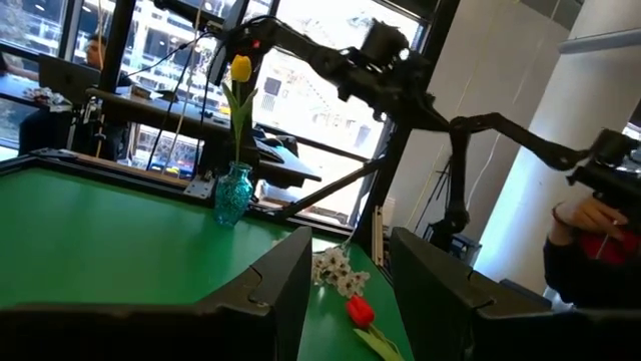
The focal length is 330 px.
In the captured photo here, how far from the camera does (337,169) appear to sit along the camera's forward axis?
357.7 centimetres

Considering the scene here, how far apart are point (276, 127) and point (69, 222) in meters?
3.027

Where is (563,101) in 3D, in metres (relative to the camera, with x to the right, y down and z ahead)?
(2.190, -0.751, 2.927)

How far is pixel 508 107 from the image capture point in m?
3.308

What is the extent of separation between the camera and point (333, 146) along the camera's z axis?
11.526 ft

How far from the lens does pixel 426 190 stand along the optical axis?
138.26 inches

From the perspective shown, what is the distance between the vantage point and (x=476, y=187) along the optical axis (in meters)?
3.492

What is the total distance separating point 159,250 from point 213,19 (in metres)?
1.028

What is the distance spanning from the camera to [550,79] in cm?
313.3

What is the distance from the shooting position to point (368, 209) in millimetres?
864

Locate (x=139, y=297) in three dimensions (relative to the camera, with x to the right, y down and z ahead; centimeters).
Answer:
(-22.9, 14.1, 40.2)

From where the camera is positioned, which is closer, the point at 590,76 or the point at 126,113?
the point at 126,113

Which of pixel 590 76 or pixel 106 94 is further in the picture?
pixel 590 76

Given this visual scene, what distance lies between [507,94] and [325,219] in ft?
10.415

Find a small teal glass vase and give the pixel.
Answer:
(232, 194)

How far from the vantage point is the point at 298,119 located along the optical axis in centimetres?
344.1

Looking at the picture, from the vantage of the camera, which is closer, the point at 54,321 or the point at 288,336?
the point at 54,321

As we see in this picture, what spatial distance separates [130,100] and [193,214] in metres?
0.587
